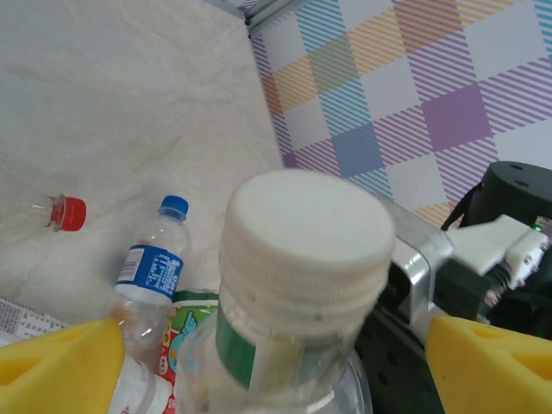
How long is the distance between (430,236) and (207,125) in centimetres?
44.0

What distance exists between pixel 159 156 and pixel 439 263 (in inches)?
14.94

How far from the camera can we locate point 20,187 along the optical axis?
11.71 inches

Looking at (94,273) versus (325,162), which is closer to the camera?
(94,273)

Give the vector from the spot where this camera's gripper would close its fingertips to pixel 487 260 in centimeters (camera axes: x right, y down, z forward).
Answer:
(7.4, -1.7, 2.3)

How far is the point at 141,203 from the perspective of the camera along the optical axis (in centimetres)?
39.1

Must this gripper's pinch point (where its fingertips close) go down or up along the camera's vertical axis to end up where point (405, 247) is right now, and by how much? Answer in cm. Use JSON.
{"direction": "up", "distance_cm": 2.2}

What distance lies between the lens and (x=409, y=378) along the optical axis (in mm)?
141

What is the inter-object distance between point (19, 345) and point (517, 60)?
0.65 m

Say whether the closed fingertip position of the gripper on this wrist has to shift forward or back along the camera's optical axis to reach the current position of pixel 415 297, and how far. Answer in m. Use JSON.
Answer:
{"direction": "forward", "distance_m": 0.022}

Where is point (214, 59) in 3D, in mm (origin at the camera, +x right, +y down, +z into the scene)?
(-93, -244, 555)

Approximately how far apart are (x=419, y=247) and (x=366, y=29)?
1.998 feet

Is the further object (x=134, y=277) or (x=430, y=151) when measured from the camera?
(x=430, y=151)

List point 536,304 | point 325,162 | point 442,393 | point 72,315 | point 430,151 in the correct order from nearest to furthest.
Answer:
point 442,393, point 536,304, point 72,315, point 430,151, point 325,162

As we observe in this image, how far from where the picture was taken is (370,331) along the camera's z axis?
0.514 ft

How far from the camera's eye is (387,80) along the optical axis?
60.3cm

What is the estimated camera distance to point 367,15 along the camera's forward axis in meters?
0.60

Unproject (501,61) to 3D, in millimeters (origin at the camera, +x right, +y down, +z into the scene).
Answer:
(350, -223, 509)

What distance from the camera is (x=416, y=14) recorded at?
1.842 ft

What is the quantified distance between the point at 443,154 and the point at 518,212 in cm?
45.6

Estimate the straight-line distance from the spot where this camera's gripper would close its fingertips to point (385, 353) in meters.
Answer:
0.08

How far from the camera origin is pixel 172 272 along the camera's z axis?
1.100 feet

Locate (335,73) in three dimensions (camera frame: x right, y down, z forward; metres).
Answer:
(0.125, -0.260, 0.652)

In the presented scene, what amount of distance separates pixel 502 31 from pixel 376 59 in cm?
18.9

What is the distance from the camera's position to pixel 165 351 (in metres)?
0.34

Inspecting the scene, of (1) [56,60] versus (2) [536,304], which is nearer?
(2) [536,304]

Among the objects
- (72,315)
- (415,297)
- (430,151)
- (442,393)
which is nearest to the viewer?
(442,393)
